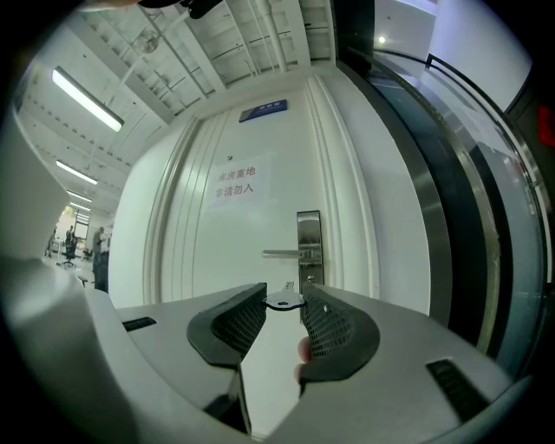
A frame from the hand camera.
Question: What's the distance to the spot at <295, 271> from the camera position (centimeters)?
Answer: approx. 35.3 centimeters

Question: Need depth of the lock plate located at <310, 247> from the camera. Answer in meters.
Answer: approx. 0.352 meters

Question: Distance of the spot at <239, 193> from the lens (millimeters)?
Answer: approx. 487 millimeters

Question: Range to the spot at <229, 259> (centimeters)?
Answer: approx. 42.3 centimeters

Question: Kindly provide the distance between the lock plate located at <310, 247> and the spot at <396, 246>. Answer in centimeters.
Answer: approx. 22.9 centimeters

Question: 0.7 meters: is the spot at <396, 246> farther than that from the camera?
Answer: no

